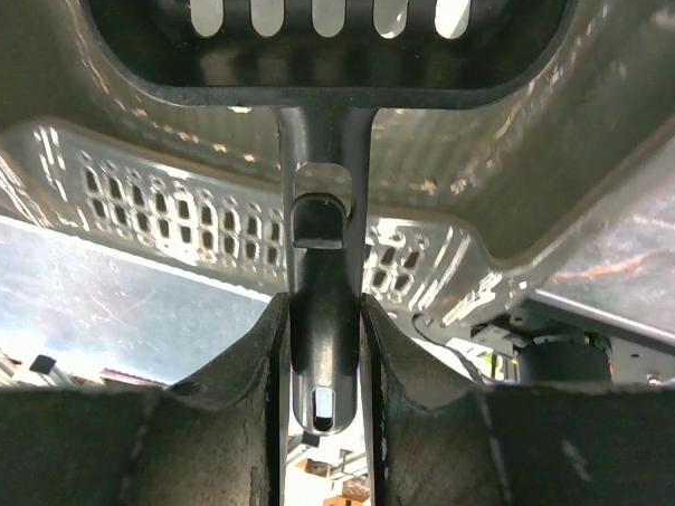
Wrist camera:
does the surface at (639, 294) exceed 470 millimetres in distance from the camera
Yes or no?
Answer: No
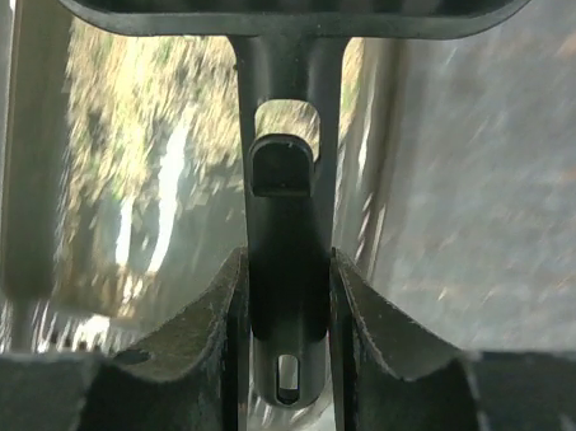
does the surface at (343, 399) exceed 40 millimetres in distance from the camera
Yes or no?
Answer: Yes
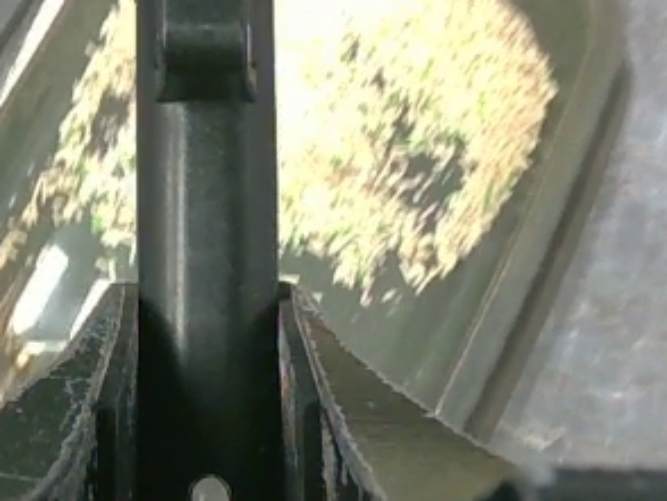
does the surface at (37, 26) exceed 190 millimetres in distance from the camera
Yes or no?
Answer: Yes
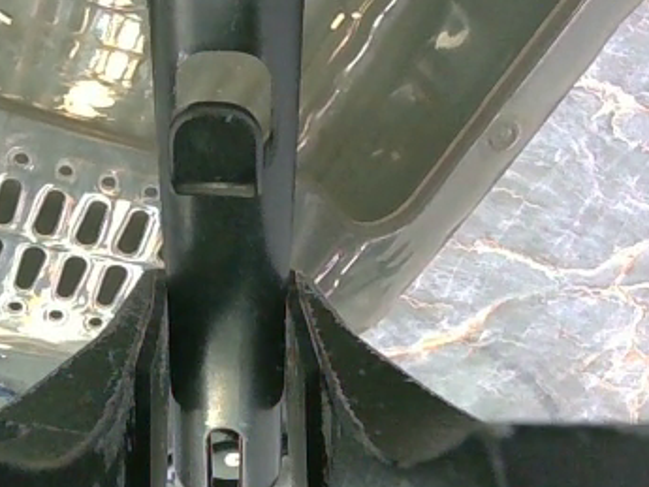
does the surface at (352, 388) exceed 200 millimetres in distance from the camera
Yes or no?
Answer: No
